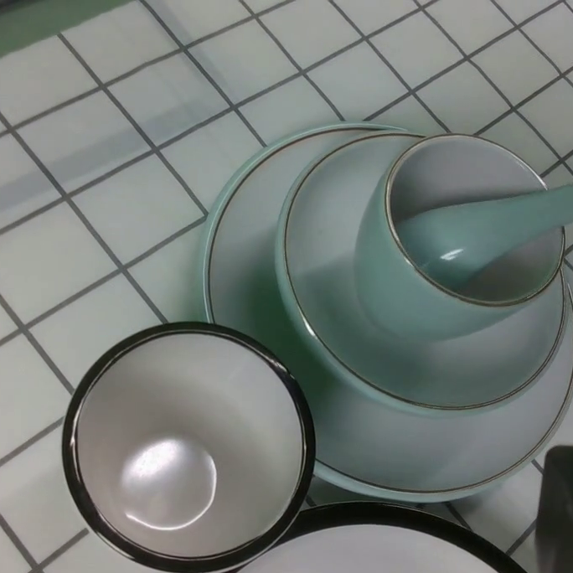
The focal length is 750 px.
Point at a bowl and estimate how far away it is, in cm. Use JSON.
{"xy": [188, 425], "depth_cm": 28.1}
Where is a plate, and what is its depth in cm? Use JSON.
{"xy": [366, 551], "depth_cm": 29.5}
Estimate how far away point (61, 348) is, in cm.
30.2
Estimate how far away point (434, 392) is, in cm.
30.9
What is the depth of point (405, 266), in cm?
26.1
